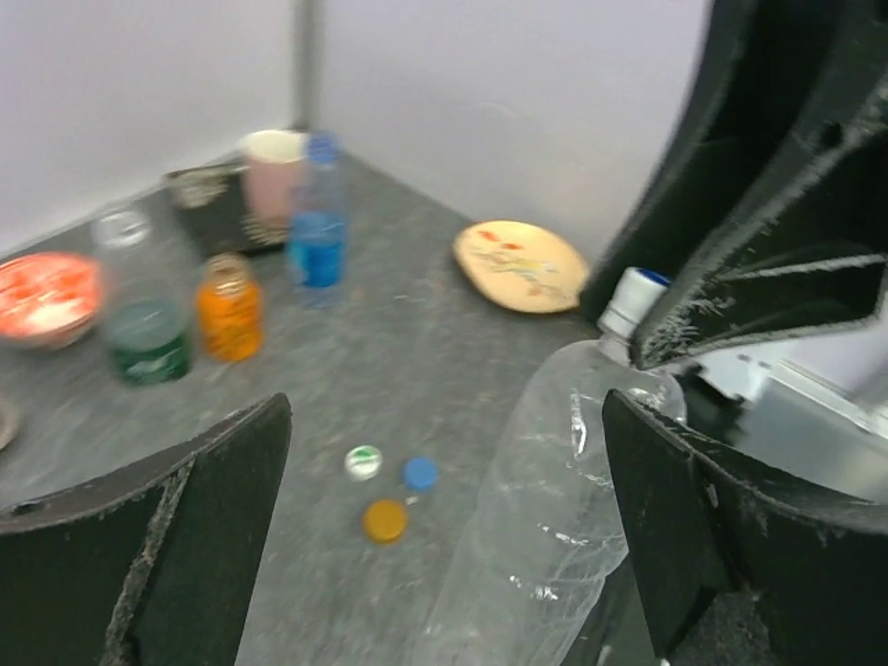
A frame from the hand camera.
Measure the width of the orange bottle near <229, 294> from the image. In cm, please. 6.2
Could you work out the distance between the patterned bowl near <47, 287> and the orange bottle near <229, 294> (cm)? 21.4
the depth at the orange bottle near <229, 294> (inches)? 21.2
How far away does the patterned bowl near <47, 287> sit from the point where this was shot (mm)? 573
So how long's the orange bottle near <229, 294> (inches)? 4.6
